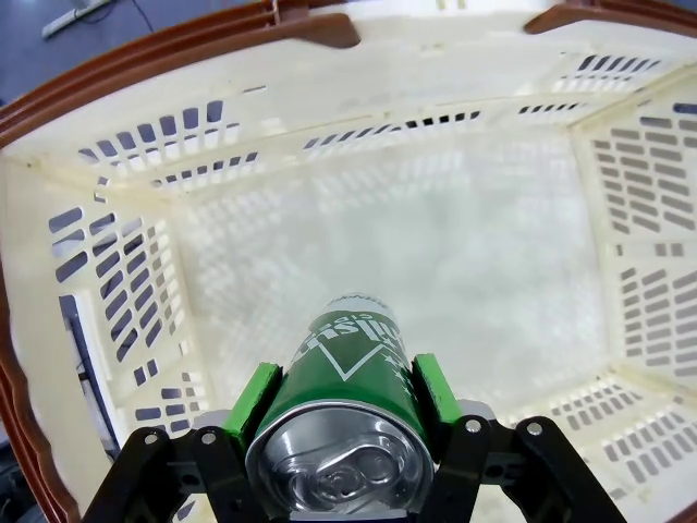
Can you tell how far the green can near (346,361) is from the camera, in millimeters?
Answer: 120 mm.
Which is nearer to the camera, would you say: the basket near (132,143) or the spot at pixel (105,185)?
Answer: The basket near (132,143).
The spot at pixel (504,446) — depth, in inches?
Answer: 3.7 in.
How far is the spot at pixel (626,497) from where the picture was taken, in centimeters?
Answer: 15.0 cm.
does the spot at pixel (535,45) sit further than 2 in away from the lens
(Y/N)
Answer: Y.
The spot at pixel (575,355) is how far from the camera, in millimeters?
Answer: 308 mm.
